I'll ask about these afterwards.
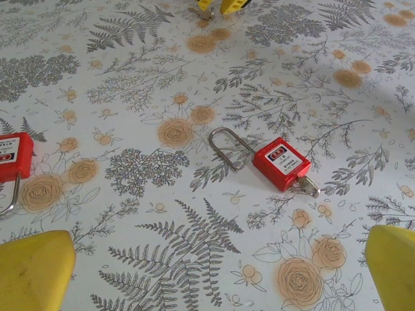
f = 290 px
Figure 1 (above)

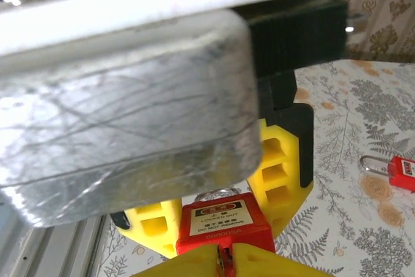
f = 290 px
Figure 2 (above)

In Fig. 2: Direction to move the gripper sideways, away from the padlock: left.
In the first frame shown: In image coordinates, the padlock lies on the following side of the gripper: left.
